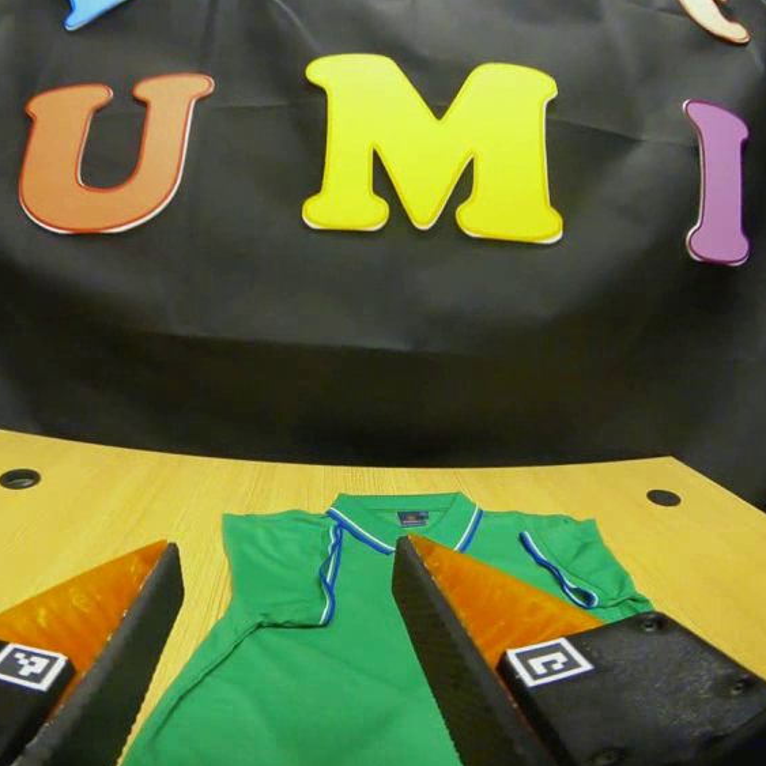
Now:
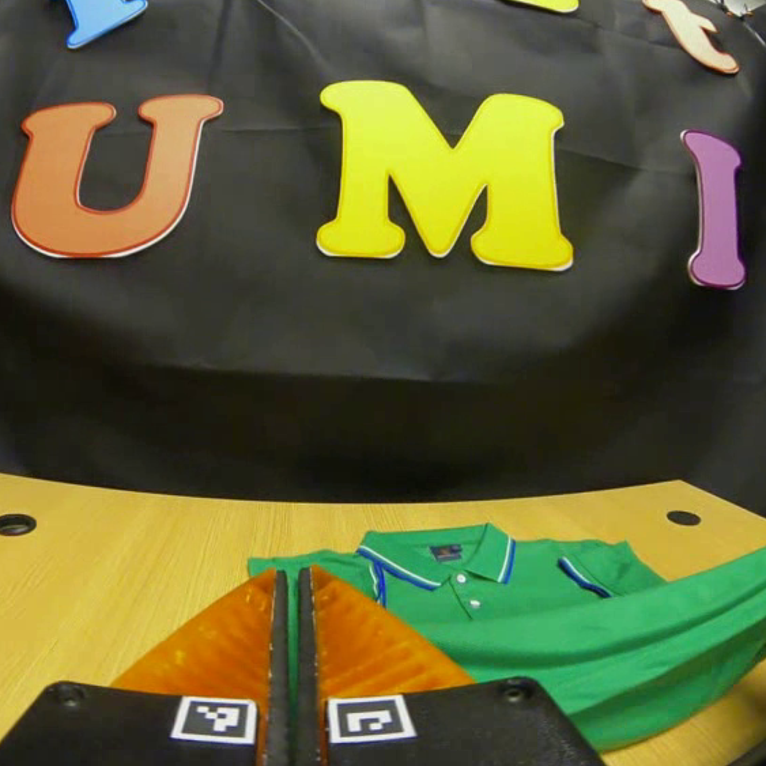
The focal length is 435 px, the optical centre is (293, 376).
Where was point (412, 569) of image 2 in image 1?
[374, 532]
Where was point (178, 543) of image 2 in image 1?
[165, 497]
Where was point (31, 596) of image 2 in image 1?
[28, 542]
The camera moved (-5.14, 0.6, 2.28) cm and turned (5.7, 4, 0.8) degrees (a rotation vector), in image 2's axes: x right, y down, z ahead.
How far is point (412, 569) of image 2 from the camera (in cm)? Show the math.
In image 1: (374, 532)
Lens distortion: too large to triangulate
Depth ≈ 32.6 cm
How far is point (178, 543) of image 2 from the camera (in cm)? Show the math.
In image 1: (165, 497)
Lens distortion: too large to triangulate
Depth ≈ 37.5 cm
